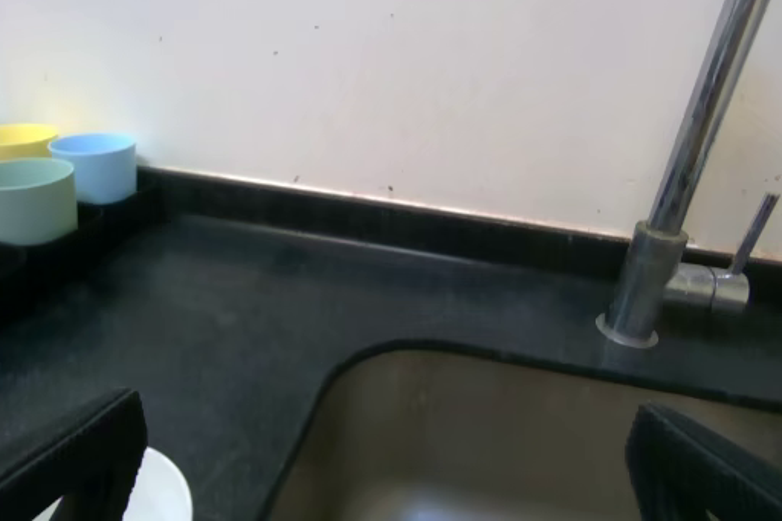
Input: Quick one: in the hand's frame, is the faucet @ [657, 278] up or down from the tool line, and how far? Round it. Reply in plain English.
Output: The TCP, moving up or down in the tool frame to center on the faucet @ [657, 278], needs to go 12 centimetres down.
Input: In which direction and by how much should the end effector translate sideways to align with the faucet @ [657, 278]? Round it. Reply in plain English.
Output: The arm's lateral step to align the jaws with the faucet @ [657, 278] is 20 centimetres to the right.
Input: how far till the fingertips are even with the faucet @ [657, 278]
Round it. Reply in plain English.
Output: The gripper's remaining advance to be level with the faucet @ [657, 278] is 25 centimetres.
